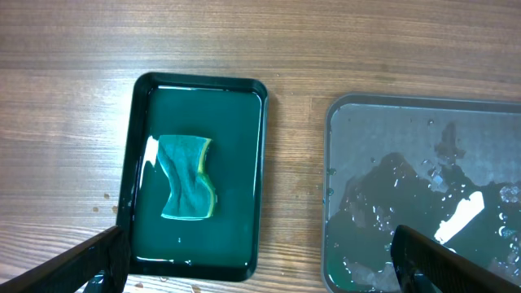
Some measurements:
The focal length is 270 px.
lateral correction for the green sponge at x=181, y=150 (inches; use signs: + is right): -4
fingertip-to-dark tray at x=208, y=107 distance (inches): 13
